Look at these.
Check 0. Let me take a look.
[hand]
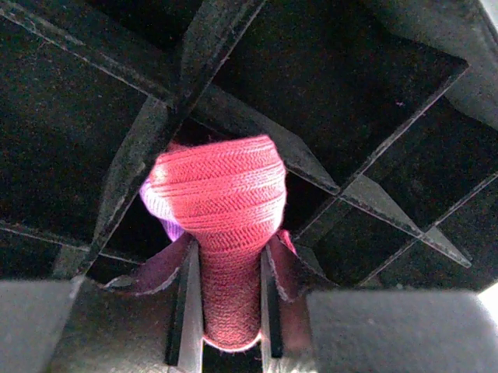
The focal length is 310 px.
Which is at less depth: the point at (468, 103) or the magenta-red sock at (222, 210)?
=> the magenta-red sock at (222, 210)
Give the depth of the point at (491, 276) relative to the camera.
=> 23.2 cm
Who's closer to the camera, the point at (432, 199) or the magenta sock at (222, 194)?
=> the magenta sock at (222, 194)
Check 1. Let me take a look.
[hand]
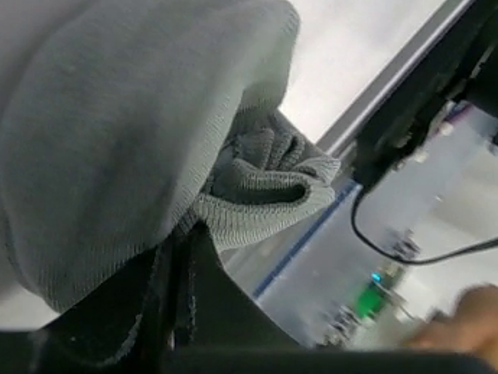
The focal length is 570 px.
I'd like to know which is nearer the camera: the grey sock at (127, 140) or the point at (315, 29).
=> the grey sock at (127, 140)
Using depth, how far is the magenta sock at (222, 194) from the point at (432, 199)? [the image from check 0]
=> 16.4 cm
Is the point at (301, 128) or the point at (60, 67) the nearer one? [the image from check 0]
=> the point at (60, 67)
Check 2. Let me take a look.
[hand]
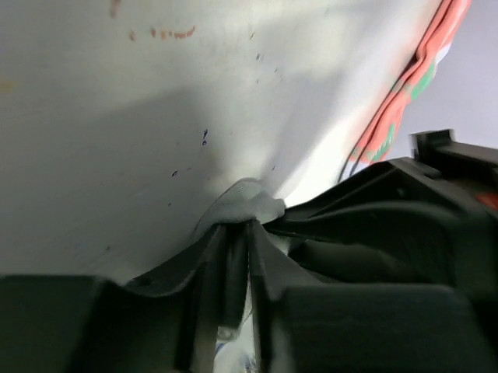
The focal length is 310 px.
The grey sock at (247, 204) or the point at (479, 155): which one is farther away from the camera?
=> the grey sock at (247, 204)
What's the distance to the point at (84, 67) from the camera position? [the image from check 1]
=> 8.8 cm
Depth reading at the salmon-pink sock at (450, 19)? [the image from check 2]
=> 33.8 cm
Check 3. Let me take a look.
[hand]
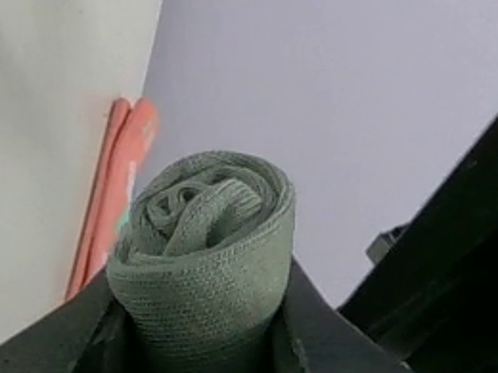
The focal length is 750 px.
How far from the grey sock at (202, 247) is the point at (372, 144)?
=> 67.5 cm
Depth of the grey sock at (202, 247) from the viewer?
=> 10.8 cm
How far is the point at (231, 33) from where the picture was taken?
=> 80.5 cm
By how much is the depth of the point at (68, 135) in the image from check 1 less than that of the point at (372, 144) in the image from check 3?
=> 67.8 cm
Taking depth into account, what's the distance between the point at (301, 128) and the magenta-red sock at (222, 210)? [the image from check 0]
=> 10.1 cm
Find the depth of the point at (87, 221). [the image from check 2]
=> 8.2 cm
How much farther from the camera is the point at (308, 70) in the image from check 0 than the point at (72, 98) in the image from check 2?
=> 10.1 cm
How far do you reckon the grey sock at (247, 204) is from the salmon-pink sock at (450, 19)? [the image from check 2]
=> 35.7 cm
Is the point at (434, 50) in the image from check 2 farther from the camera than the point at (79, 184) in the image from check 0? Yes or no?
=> yes
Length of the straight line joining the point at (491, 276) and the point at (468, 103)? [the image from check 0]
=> 14.5 cm
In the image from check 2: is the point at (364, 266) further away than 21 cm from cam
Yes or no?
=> no
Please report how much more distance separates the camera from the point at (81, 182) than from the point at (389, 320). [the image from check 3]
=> 39.5 cm
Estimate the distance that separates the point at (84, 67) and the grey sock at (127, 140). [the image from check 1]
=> 1.4 cm
